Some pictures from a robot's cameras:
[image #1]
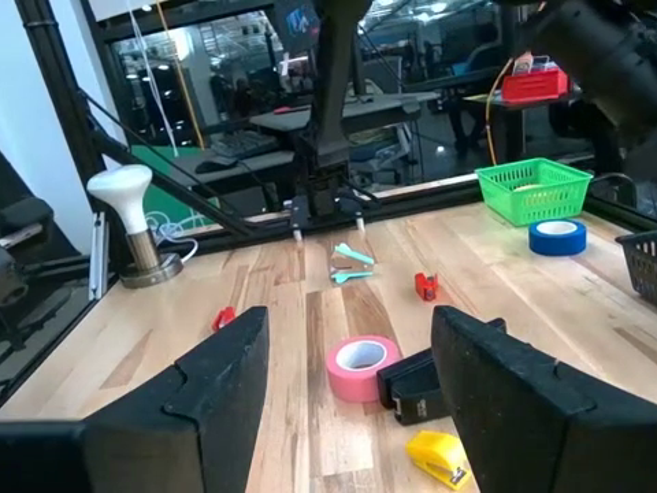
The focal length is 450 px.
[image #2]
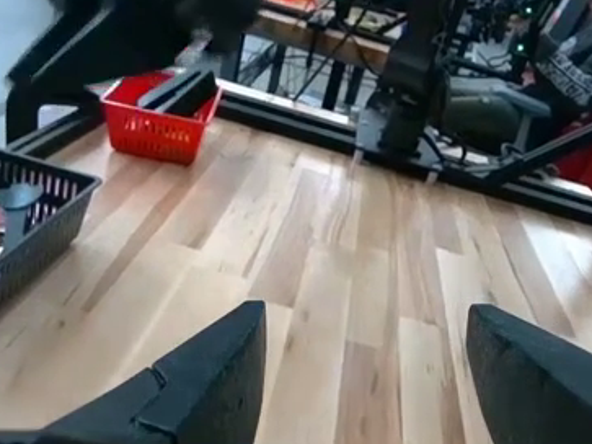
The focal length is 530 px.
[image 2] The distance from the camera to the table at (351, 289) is 466 mm.
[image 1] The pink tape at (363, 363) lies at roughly 364 mm from the camera.
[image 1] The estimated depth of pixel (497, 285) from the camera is 489 mm.
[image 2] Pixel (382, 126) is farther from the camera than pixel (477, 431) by 469 mm.
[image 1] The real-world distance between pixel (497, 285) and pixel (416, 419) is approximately 226 mm.
